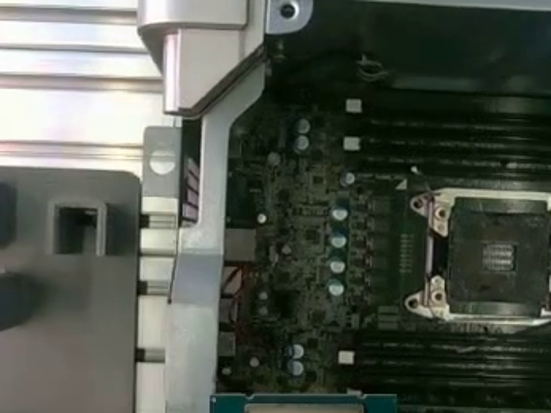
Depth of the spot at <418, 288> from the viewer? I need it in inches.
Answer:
14 inches
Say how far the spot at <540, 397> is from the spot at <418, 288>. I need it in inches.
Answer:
4 inches
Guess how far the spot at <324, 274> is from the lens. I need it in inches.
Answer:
14 inches
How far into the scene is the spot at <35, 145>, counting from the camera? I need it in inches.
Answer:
15 inches
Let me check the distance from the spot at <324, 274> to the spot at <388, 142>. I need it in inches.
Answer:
3 inches
